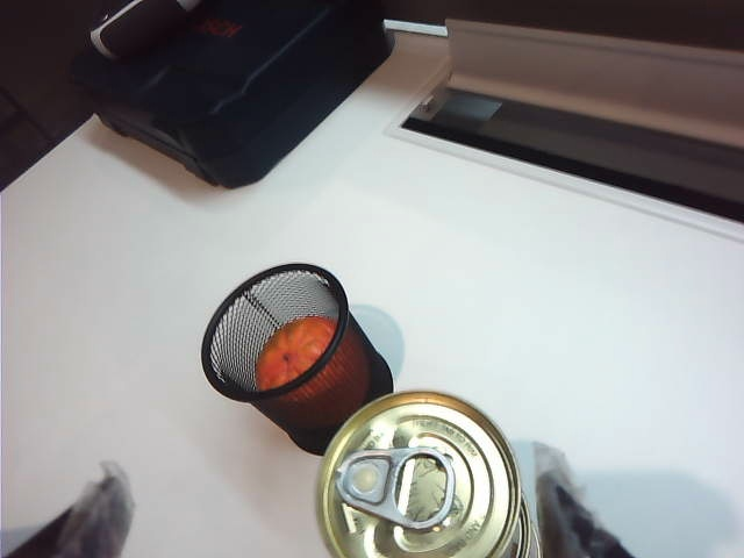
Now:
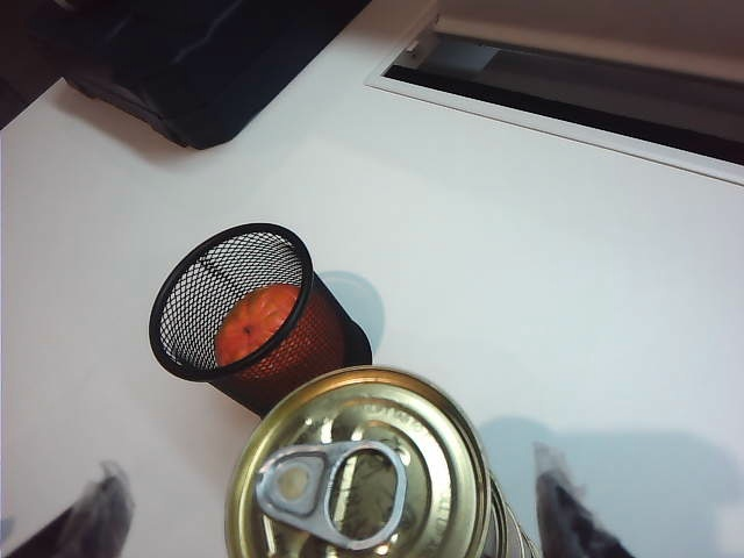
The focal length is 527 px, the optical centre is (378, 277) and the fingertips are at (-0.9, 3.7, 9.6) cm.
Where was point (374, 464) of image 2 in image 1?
[428, 466]
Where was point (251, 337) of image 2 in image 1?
[290, 364]
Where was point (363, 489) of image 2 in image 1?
[420, 484]
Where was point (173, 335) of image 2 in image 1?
[221, 361]
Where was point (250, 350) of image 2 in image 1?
[290, 376]
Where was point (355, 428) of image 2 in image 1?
[411, 438]
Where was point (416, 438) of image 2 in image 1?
[461, 447]
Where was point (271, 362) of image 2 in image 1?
[309, 386]
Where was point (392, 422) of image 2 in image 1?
[441, 434]
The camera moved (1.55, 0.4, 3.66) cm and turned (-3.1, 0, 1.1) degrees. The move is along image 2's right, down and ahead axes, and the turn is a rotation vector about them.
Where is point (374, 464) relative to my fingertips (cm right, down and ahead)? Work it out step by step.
Match in image 1: (428, 466)
Lens distortion: small
Corrected for the turn = (428, 466) rotated by (3.1, 0, -1.1) degrees = (430, 433)
Shift in x = 430 - 374 = 56 px
Pixels from centre = 430 - 378 = 52 px
Depth = (focal length * move right - pixels from centre * move ahead) / shift = (527 * 1.55 - 52 * 3.66) / 56 = (816.85 - 190.32) / 56 = 626.53 / 56 = 11.2 cm
Right of the camera = (x - centre x) * depth / focal length = (374 - 378) * 11.2 / 527 = -0.1 cm
Down from the camera = (y - centre y) * depth / focal length = (464 - 277) * 11.2 / 527 = 4.0 cm
Offset = (right, down, depth) - fingertips = (-0.1, 4.0, 11.2) - (-0.9, 3.7, 9.6) = (0.8, 0.3, 1.6) cm
Would the fingertips close on that exact spot? maybe
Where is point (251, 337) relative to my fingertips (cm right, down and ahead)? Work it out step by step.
Match in image 1: (290, 364)
Lens distortion: small
Corrected for the turn = (290, 364) rotated by (3.1, 0, -1.1) degrees = (292, 337)
Shift in x = 292 - 251 = 41 px
Pixels from centre = 292 - 378 = -86 px
Depth = (focal length * move right - pixels from centre * move ahead) / shift = (527 * 1.55 - (-86) * 3.66) / 41 = (816.85 - (-314.76)) / 41 = 1131.61 / 41 = 27.6 cm
Right of the camera = (x - centre x) * depth / focal length = (251 - 378) * 27.6 / 527 = -6.7 cm
Down from the camera = (y - centre y) * depth / focal length = (337 - 277) * 27.6 / 527 = 3.1 cm
Offset = (right, down, depth) - fingertips = (-6.7, 3.1, 27.6) - (-0.9, 3.7, 9.6) = (-5.8, -0.6, 18.0) cm
Would the fingertips close on that exact spot? no
